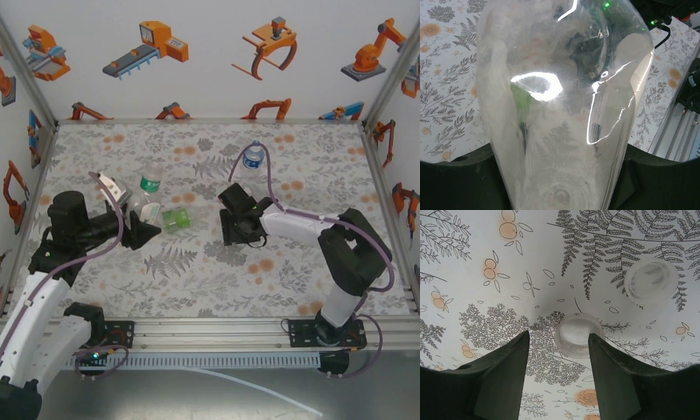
1. The whitish cap at column 578, row 333 sideways from the fingers: how far? Roughly is fine.
2 cm right.
